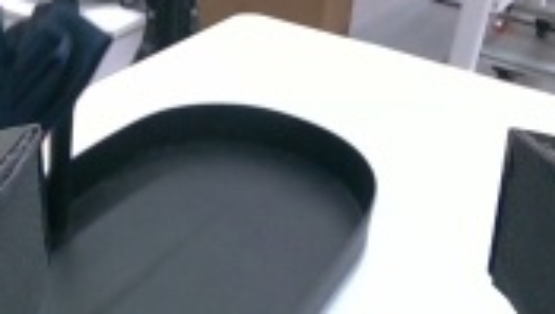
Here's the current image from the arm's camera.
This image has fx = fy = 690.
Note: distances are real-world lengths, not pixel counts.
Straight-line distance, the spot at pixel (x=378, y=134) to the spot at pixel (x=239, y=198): 0.133m.
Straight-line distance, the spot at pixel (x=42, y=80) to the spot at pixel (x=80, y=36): 0.019m.
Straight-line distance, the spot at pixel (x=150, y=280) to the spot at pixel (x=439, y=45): 2.184m.
